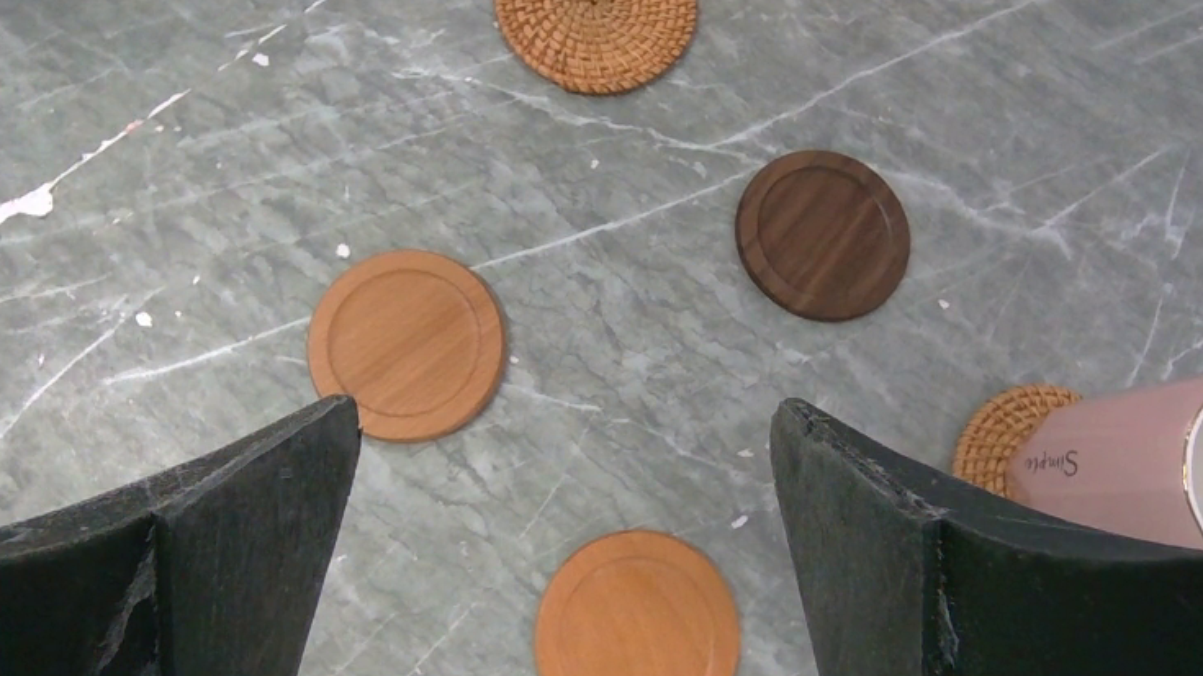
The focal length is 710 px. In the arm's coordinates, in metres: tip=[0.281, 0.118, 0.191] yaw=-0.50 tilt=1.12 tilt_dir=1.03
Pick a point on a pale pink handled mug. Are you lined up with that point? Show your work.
Pale pink handled mug: pixel (1143, 462)
Going straight down, the gripper lands at: (549, 464)
Error right in the image ≈ 0.203 m
Error up in the image ≈ -0.004 m
Image right, in the arm's axes = (cos(yaw), sin(yaw)) = (cos(-0.50), sin(-0.50)) = (0.878, -0.479)
Image up, in the arm's axes = (-sin(yaw), cos(yaw)) = (0.479, 0.878)
Move = error right * image right + error up * image up = 0.203 * (0.878, -0.479) + (-0.004) * (0.479, 0.878) = (0.176, -0.101) m
Target = tip + move = (0.281, 0.118) + (0.176, -0.101) = (0.457, 0.017) m
Length of the move = sqrt(0.176^2 + (-0.101)^2) = 0.203 m
Lined up (within 0.02 m)? 0.203 >= 0.02, so no
